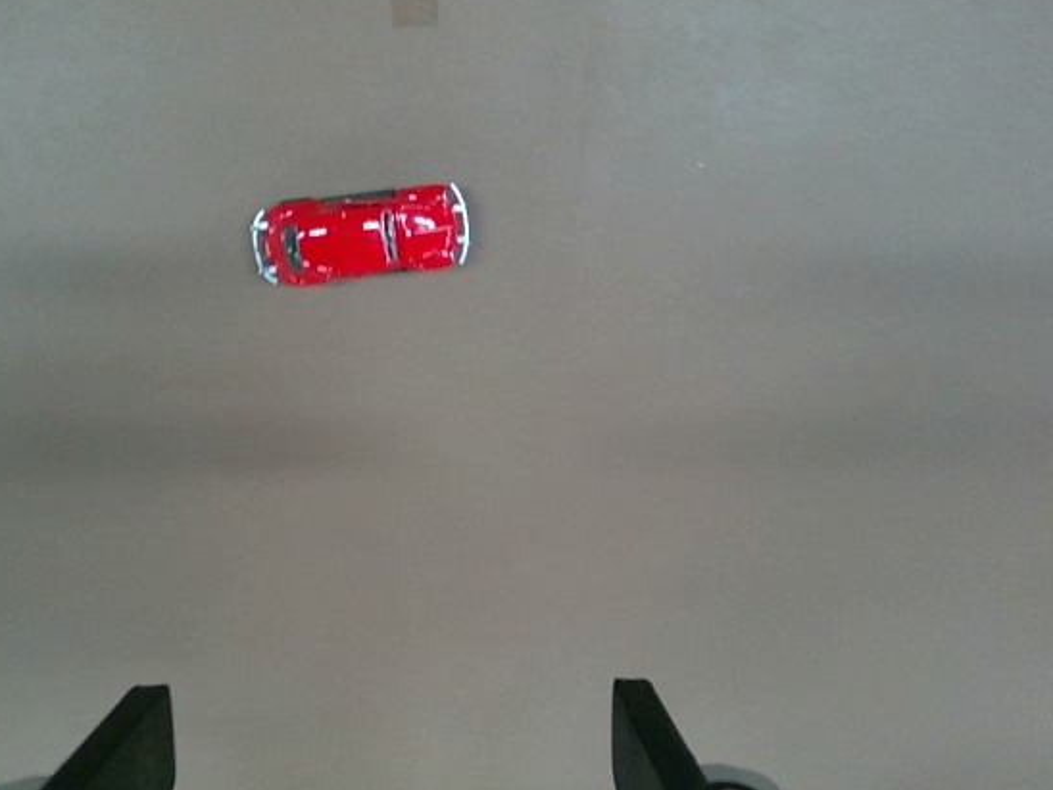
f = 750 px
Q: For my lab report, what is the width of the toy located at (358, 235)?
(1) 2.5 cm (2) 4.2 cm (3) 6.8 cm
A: 2
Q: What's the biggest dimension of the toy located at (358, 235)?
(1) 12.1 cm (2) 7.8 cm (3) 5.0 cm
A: 1
